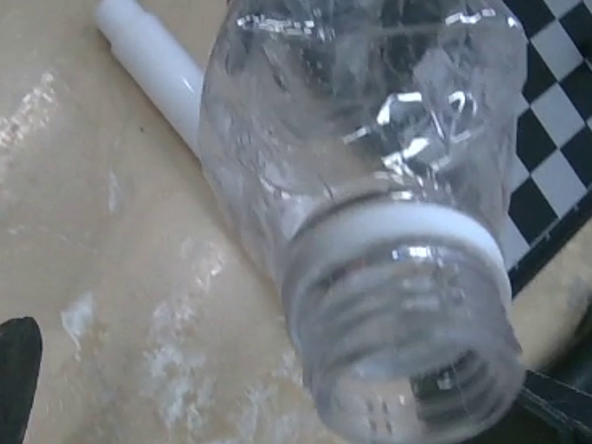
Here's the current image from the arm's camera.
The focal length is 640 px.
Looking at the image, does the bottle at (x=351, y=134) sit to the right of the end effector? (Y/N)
Y.
